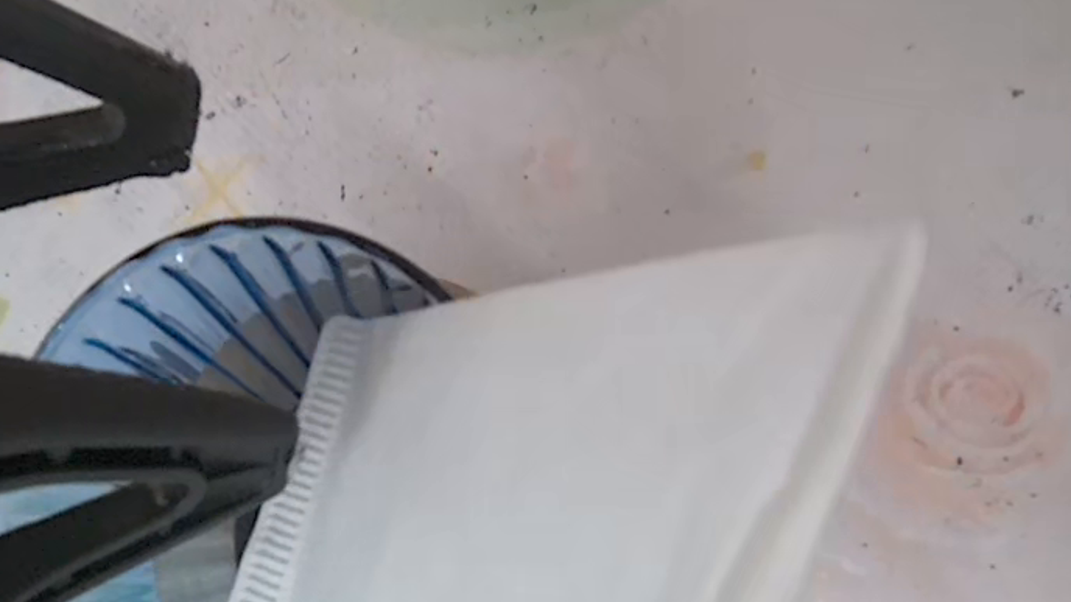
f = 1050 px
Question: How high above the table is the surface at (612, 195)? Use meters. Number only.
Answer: 0.000

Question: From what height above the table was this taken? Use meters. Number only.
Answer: 0.318

